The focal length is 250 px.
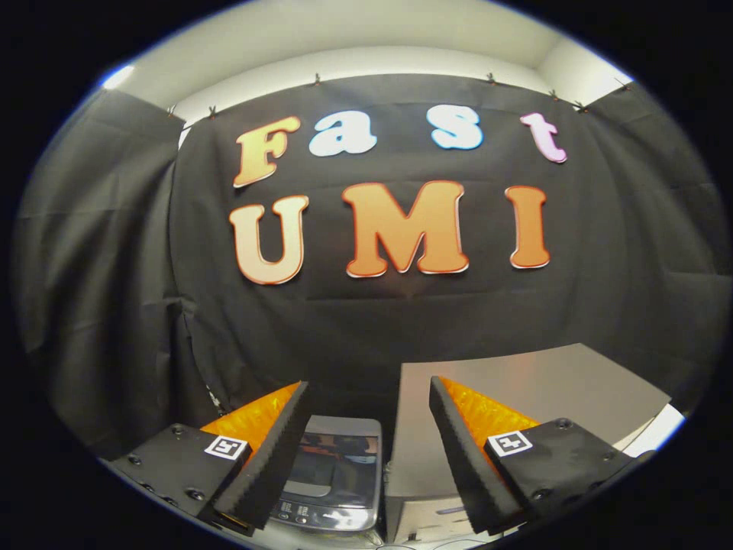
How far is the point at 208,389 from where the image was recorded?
2.472 ft

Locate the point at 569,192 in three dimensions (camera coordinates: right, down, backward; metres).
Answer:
(0.762, -0.361, -0.626)

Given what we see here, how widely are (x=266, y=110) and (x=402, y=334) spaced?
3.871ft

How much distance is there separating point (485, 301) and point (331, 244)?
52.0 cm

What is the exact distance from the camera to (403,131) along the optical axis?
27.81 inches

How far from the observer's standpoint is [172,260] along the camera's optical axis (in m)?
0.759

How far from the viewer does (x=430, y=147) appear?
2.295 ft

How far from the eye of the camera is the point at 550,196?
643 mm

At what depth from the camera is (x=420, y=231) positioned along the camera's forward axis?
0.711 meters

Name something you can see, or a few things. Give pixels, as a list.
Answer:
- washing machine (334, 473)
- pale grey box (540, 382)

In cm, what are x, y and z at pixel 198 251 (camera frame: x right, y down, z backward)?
(-66.3, -10.8, -80.3)

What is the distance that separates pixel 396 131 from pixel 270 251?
2.114 ft

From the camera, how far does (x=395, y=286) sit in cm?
73.1

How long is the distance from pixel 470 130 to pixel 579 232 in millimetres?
585

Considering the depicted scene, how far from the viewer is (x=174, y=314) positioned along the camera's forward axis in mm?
714
